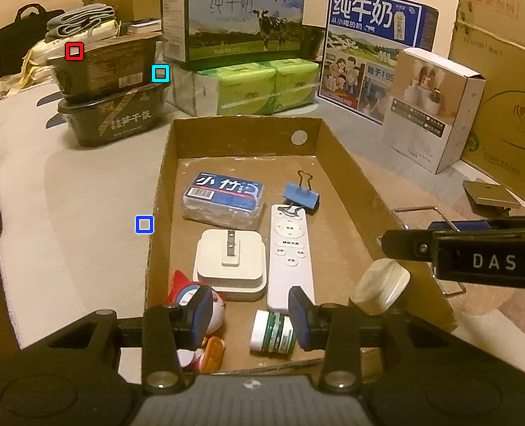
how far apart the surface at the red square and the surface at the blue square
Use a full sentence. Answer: The surface at the blue square lies at a distance from the surface at the red square of about 31 cm.
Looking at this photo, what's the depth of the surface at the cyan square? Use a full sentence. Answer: The surface at the cyan square sits 54 cm from the camera.
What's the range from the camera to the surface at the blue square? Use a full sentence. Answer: The depth of the surface at the blue square is 33 cm.
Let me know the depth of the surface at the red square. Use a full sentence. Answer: The z-distance from the camera to the surface at the red square is 36 cm.
